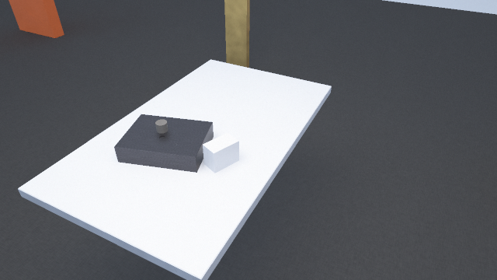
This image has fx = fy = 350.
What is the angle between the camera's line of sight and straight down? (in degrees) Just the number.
54
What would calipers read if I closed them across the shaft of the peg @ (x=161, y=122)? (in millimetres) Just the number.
30
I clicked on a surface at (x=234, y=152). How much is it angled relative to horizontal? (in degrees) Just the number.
90
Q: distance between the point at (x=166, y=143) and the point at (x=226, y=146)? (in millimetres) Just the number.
158
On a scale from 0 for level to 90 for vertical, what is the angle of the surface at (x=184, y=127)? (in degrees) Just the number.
0
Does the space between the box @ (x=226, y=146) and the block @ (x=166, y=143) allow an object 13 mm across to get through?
nope
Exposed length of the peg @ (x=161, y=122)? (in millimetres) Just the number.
25
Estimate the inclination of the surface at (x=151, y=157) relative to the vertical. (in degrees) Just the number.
0
